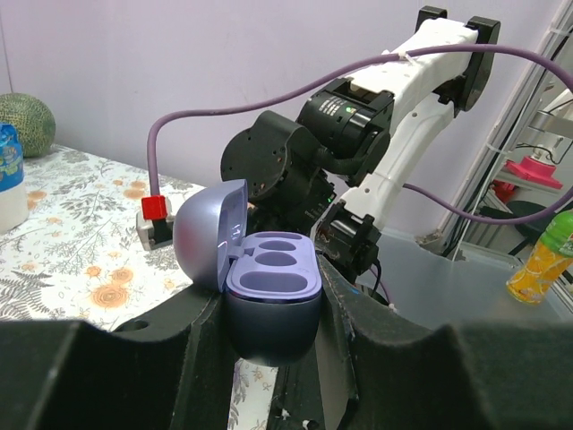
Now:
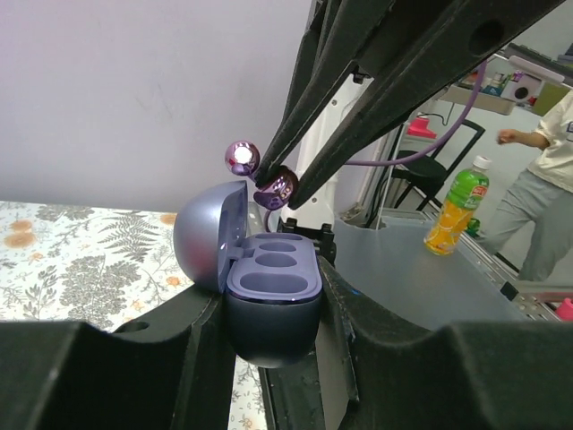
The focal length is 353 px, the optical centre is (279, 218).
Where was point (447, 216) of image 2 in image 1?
[536, 259]
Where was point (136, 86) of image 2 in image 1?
[246, 87]
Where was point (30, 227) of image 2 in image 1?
[144, 187]
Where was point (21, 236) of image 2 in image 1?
[136, 191]
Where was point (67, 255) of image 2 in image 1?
hidden
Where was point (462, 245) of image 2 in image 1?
[556, 299]
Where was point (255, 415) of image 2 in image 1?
[268, 372]
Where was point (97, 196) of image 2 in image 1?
[199, 176]
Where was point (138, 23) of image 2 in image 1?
[257, 35]
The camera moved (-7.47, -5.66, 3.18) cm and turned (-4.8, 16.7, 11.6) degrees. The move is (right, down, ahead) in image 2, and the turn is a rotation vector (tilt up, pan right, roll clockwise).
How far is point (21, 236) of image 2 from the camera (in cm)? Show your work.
Same point in image 1: (136, 191)
Lens distortion: small
Corrected for the turn = (136, 191) rotated by (4.8, -16.7, -11.6) degrees = (-12, 200)
Parallax in y = 200 − 236 = -36 px
Pixels from centre = 200 − 218 = -18 px
Depth = (focal length × move down − pixels from centre × move ahead) / parallax = (353 × (-5.66) − (-18) × 3.18) / (-36) = (-1997.98 − (-57.24)) / (-36) = -1940.74 / (-36) = 53.9 cm
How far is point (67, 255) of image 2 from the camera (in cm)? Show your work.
Same point in image 1: hidden, so can't triangulate
Estimated depth ≈ 53.2 cm
